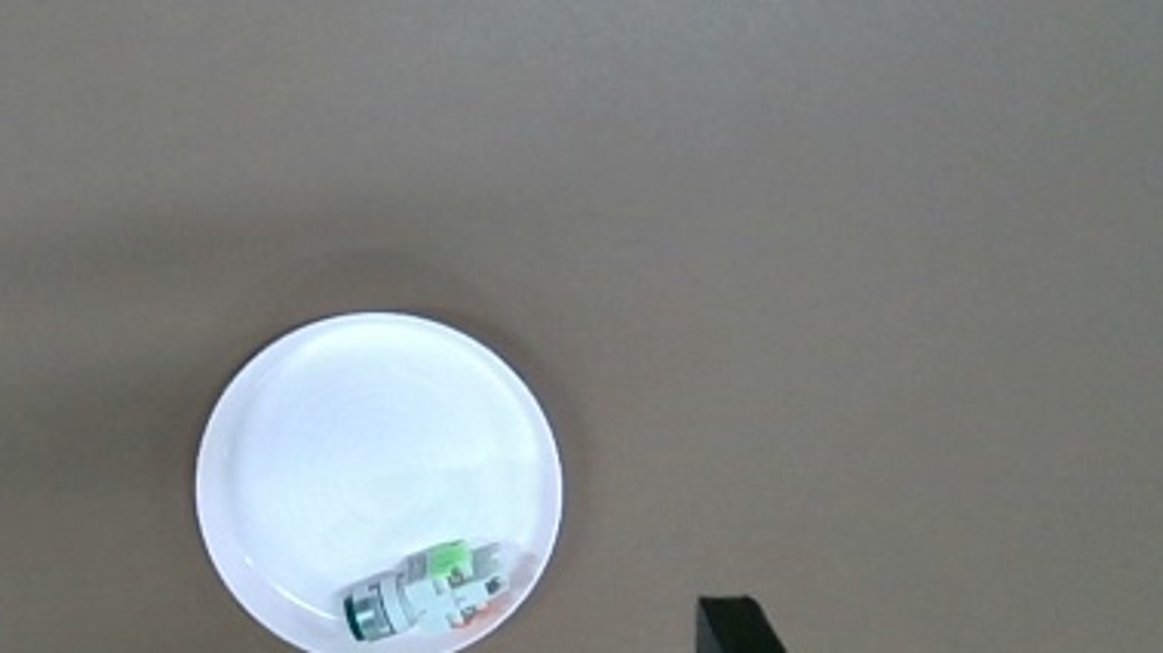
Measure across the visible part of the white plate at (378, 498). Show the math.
Physical size ≈ 18.5 cm
Edge pixels: (194, 490), (563, 490)
Apparent size = 563 - 194 = 369 px
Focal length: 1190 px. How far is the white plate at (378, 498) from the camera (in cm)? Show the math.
Distance = focal length × physical size / apparent size = 1190 × 18.5 / 369 = 59.7 cm
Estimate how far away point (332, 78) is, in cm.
58.8
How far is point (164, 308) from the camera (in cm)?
60.3
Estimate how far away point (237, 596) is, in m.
0.59
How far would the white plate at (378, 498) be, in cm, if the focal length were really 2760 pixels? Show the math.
Distance = focal length × physical size / apparent size = 2760 × 18.5 / 369 = 138.4 cm
